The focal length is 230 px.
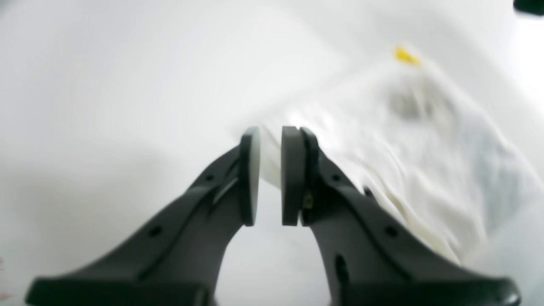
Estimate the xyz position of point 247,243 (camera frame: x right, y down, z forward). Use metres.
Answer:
(-0.030, 0.092, 0.240)

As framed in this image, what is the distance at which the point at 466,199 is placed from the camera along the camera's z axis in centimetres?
26.6

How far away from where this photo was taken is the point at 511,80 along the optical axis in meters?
0.330

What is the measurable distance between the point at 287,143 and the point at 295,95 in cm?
21.2

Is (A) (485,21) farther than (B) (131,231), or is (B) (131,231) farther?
(A) (485,21)

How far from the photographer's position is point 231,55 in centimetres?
31.8

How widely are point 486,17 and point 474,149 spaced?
0.247 m

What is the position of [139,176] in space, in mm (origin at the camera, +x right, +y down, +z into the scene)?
(-154, 23, 259)

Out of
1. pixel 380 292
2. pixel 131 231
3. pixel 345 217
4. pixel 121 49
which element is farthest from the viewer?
pixel 121 49

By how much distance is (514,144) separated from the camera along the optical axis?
0.971 feet

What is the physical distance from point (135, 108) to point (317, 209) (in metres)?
0.286

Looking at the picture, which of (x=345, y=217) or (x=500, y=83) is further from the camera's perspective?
(x=500, y=83)

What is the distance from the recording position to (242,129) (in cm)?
28.0

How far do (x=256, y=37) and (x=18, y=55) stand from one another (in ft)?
1.048

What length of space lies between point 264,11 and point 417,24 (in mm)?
235

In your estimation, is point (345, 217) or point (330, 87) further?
point (330, 87)

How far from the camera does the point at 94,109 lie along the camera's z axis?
28.3cm

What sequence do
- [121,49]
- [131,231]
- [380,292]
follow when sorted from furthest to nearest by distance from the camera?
[121,49] > [131,231] > [380,292]

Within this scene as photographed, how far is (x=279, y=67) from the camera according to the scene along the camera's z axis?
0.314 m

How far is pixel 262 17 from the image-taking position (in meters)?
0.344

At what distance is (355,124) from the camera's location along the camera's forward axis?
28.9 cm

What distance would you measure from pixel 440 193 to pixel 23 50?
1.855ft

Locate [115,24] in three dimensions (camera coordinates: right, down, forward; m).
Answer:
(-0.229, -0.187, 0.324)
